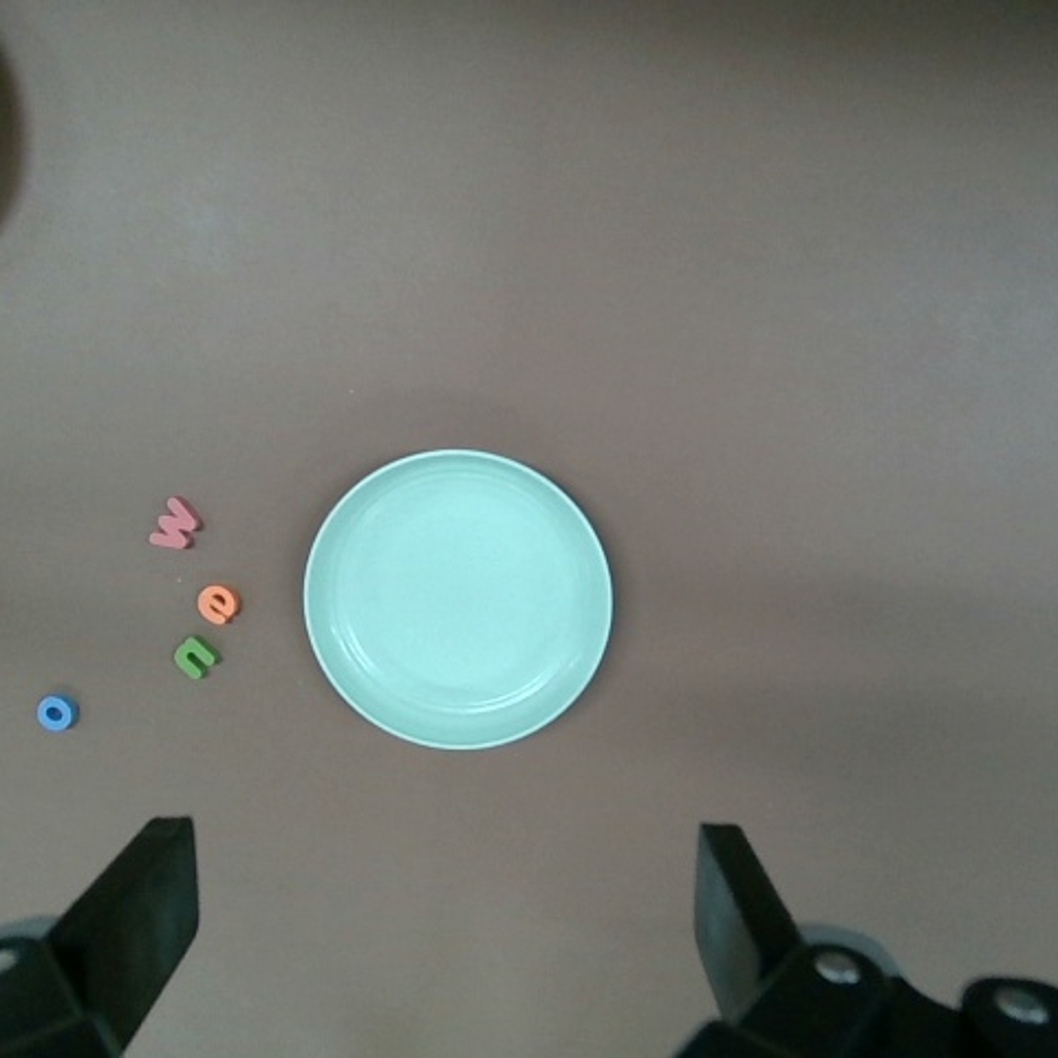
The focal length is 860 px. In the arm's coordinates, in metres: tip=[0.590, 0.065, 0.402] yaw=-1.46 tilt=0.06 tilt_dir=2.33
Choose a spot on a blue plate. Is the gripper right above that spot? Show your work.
Blue plate: pixel (457, 585)
Going straight down, the gripper lands at: (518, 530)
Offset right in the picture ≈ -0.041 m
Offset up in the picture ≈ -0.038 m
Picture right, in the arm's axes = (cos(yaw), sin(yaw)) = (cos(-1.46), sin(-1.46)) = (0.111, -0.994)
Picture up, in the arm's axes = (-sin(yaw), cos(yaw)) = (0.994, 0.111)
Move = offset right × picture right + offset up × picture up = -0.041 × (0.111, -0.994) + (-0.038) × (0.994, 0.111) = (-0.042, 0.037) m
Target = tip + move = (0.590, 0.065) + (-0.042, 0.037) = (0.548, 0.102) m
Length of the move = √((-0.042)² + 0.037²) = 0.056 m
Lined up (within 0.02 m)? 0.056 ≥ 0.02, so no
